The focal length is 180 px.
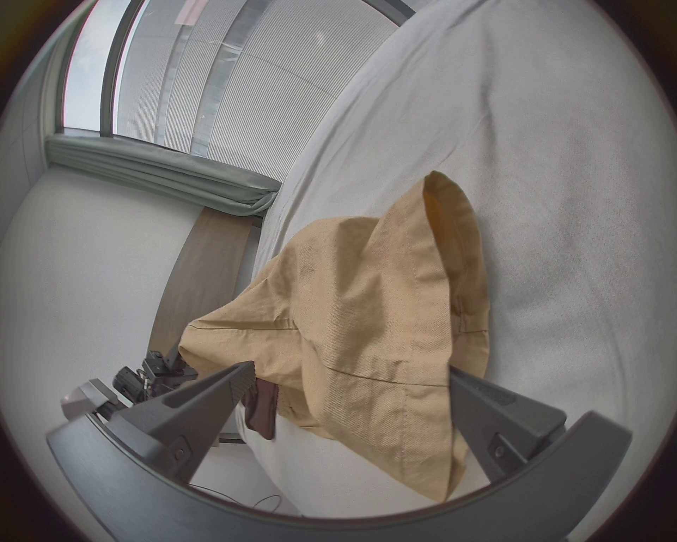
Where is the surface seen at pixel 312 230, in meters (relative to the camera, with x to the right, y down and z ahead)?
(-0.023, -0.036, 0.158)

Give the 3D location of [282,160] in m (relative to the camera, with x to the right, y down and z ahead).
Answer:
(-0.391, -0.772, 1.128)

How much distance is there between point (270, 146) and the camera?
1.034 m

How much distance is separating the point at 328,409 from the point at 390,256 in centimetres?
9.6

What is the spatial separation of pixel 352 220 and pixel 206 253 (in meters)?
1.193

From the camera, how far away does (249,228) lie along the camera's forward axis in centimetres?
125.1

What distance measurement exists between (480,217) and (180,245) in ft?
4.616

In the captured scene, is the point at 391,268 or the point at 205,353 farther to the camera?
the point at 205,353

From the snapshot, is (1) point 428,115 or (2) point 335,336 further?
(1) point 428,115

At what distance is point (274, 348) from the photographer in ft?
0.700

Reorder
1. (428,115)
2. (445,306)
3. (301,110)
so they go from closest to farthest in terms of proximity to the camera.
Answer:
(445,306) → (428,115) → (301,110)

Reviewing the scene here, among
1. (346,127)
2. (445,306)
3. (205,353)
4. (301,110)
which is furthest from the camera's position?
(301,110)

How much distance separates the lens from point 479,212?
112 mm

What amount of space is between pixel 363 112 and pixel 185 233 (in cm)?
127.7

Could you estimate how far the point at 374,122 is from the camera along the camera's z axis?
0.283 metres

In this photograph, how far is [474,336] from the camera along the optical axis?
95 millimetres

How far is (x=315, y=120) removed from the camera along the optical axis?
0.924m

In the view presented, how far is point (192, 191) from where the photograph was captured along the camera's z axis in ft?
3.209

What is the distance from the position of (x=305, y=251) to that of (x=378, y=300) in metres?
0.076

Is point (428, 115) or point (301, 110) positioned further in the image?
point (301, 110)

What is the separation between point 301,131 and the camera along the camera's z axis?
3.206 feet

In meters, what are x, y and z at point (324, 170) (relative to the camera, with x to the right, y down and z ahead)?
(-0.036, -0.263, 0.440)

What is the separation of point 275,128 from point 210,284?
103.5 cm
